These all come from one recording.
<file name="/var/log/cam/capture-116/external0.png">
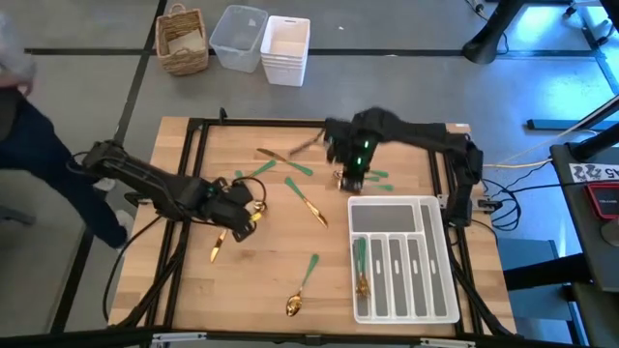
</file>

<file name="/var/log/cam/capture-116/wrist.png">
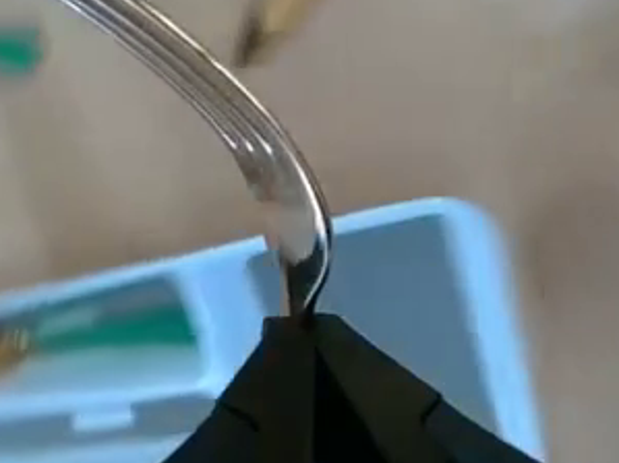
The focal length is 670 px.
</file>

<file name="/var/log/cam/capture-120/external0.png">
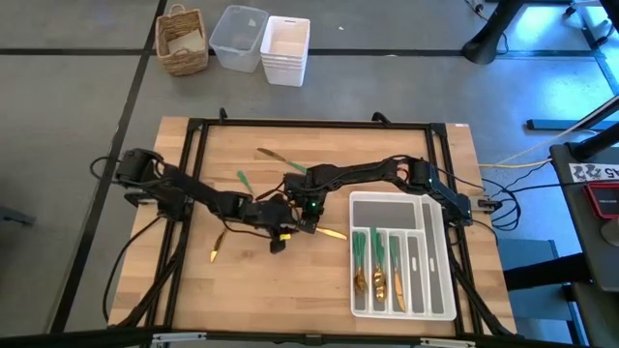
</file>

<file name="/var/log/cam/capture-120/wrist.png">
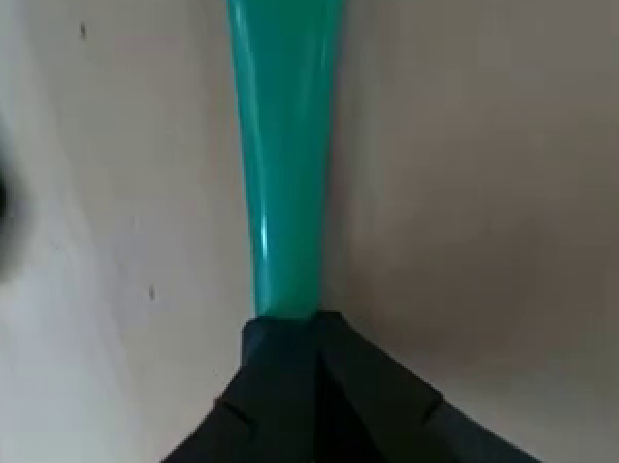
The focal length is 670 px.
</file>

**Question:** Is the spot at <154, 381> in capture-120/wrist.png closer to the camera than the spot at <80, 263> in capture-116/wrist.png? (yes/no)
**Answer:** yes

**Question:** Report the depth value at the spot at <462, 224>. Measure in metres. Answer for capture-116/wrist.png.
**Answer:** 0.300

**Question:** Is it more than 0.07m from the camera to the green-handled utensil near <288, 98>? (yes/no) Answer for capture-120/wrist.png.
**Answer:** yes

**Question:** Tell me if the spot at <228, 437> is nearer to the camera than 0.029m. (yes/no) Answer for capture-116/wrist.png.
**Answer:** no

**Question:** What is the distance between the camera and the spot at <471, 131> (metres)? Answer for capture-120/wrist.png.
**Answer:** 0.089

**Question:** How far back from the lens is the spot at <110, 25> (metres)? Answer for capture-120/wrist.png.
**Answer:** 0.102

